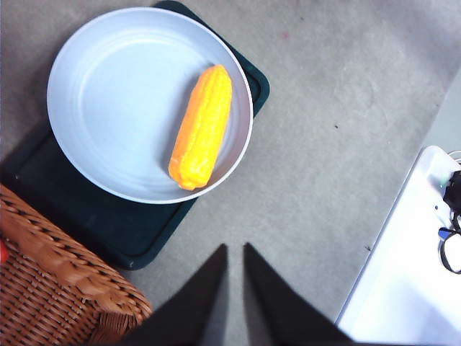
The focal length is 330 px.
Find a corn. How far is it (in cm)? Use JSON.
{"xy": [201, 126], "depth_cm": 32.7}
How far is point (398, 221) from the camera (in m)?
0.44
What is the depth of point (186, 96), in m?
0.37
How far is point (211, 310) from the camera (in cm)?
8.3
